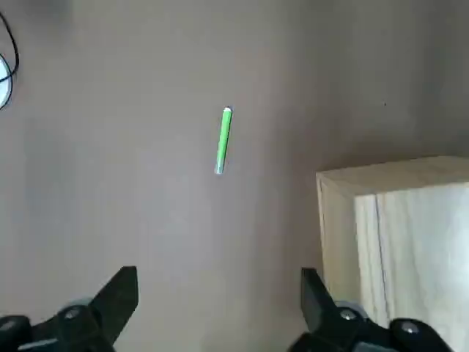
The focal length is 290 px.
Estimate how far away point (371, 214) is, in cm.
37.9
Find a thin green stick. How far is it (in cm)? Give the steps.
Location: (223, 141)
Edge pixels: (218, 174), (228, 106)
Span in pixels = sqrt((228 - 218)**2 + (174 - 106)**2) = 69 px
Physical span ~ 13.7 cm
Distance = focal length * physical span / span in pixels = 290 * 13.7 / 69 = 57.6 cm
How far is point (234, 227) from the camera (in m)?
0.606
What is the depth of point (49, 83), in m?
0.565
